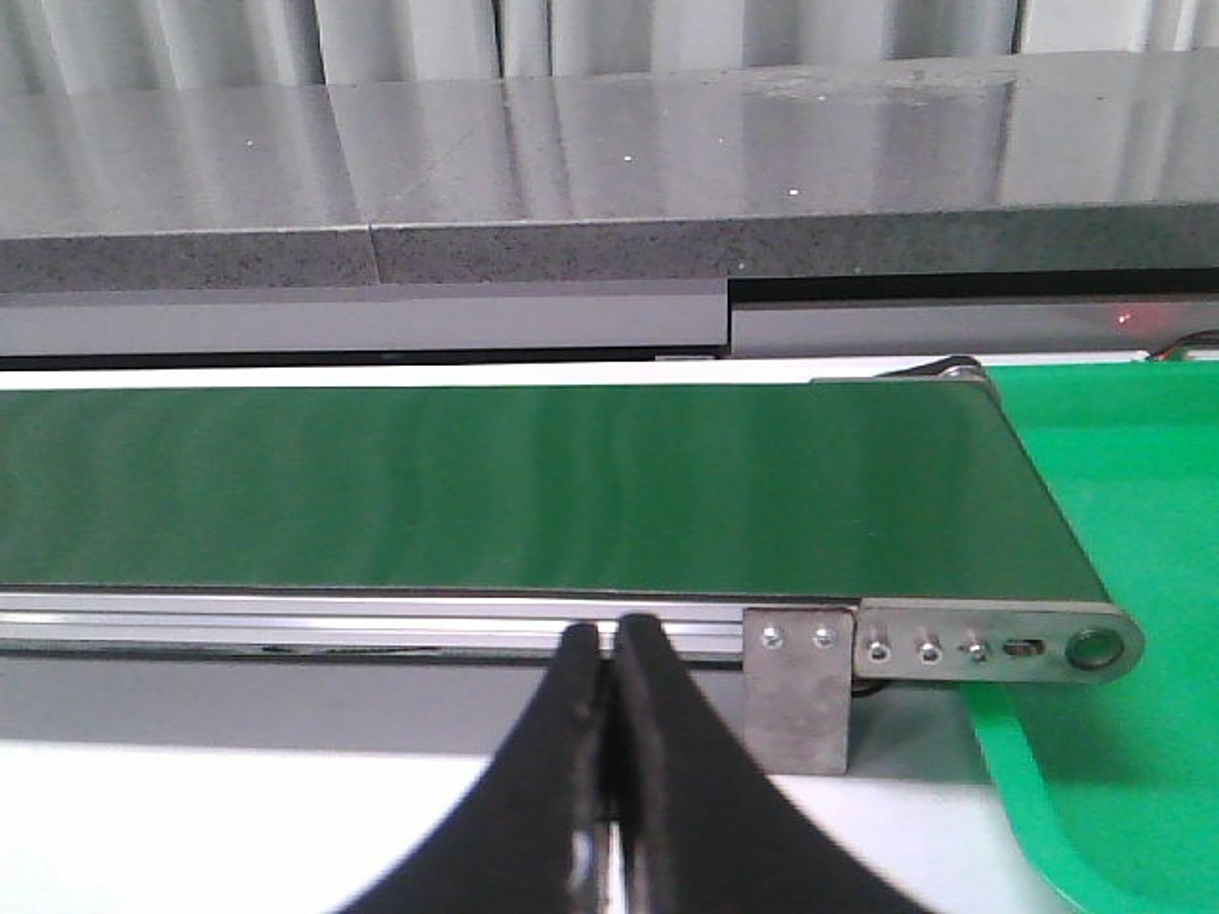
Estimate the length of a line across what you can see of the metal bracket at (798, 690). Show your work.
Actual span ≈ 3.2 cm
Endpoints: (747, 690), (850, 690)
Span in the image = 850 - 747 = 103 px
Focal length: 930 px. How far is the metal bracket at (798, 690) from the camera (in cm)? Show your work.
Distance = focal length × actual span / span in the image = 930 × 3.2 / 103 = 28.9 cm
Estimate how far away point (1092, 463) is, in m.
0.464
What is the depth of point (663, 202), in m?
0.583
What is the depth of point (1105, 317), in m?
0.569
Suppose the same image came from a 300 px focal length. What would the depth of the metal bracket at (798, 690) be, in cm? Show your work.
Distance = focal length × actual span / span in the image = 300 × 3.2 / 103 = 9.3 cm
